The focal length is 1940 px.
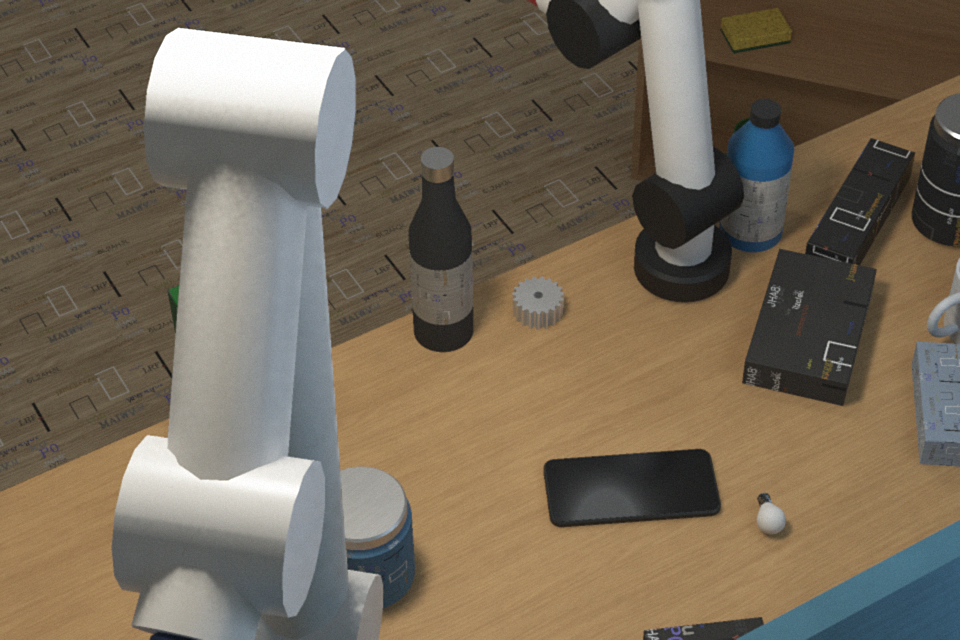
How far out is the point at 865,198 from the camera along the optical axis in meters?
2.004

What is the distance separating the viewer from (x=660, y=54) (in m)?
1.786

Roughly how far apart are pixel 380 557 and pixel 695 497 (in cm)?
31.4

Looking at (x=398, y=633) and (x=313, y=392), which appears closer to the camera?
(x=313, y=392)

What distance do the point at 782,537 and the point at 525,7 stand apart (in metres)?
2.159

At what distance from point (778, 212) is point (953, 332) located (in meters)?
0.214

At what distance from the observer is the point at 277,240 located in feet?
3.714

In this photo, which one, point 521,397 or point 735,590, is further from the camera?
point 521,397

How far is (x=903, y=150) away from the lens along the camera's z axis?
80.85 inches

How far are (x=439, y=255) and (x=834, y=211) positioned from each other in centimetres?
44.1

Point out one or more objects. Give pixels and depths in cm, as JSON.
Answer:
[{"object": "bulb", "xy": [769, 515], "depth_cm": 174.3}, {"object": "bottle", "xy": [760, 179], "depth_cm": 193.1}]

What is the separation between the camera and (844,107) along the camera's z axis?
335.8 cm

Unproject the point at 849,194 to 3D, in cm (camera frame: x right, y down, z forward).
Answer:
(38.2, -13.0, 200.8)

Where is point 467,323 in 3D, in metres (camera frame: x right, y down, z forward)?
(-0.012, 0.003, 1.904)

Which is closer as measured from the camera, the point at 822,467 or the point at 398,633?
the point at 398,633

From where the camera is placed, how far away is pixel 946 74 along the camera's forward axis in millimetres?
3125

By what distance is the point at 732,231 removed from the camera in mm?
1997

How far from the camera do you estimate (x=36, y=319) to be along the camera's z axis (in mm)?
3202
